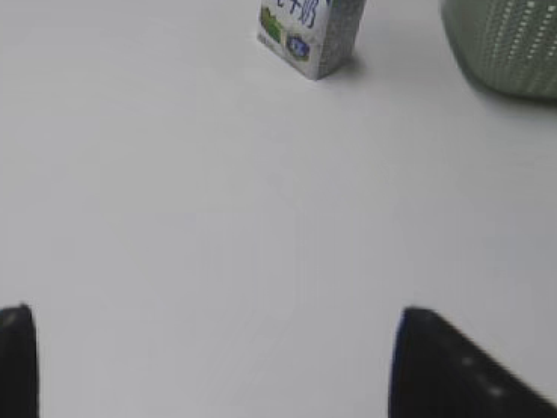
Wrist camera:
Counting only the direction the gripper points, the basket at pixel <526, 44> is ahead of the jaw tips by 14.7 inches.
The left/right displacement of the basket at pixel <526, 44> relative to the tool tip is 8.0 inches right.
